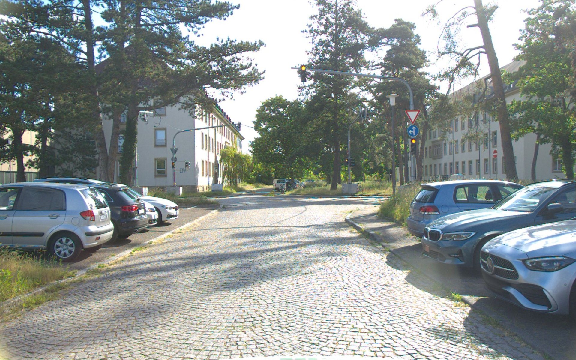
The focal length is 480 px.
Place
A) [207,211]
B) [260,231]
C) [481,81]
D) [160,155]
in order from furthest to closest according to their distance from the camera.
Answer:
1. [160,155]
2. [481,81]
3. [207,211]
4. [260,231]

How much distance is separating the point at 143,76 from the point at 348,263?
20.8 meters

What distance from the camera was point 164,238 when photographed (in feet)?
47.8

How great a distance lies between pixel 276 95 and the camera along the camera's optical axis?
68.7 metres

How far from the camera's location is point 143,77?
2676 cm

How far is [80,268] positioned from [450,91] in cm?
2602

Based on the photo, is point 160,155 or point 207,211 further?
point 160,155

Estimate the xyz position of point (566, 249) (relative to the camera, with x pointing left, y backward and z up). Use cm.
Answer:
(-298, -528, -75)

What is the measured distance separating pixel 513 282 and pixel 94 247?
26.2 ft

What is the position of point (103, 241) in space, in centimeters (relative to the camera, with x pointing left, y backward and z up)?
(399, -1018, -129)

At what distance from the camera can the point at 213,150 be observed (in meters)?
73.4

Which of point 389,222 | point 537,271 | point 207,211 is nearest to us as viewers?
point 537,271

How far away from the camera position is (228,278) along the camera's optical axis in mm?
7781

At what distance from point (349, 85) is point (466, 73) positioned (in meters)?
22.3

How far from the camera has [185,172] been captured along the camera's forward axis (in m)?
58.4

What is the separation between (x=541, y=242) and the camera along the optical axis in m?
5.56

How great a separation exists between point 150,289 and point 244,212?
17.4 m

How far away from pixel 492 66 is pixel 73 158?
48386mm

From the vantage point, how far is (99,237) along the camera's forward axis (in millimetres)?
9899

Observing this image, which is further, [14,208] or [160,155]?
[160,155]

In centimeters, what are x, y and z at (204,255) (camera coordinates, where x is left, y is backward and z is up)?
(190, -1038, -160)

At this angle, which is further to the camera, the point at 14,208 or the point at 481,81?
the point at 481,81

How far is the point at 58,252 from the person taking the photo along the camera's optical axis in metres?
9.58
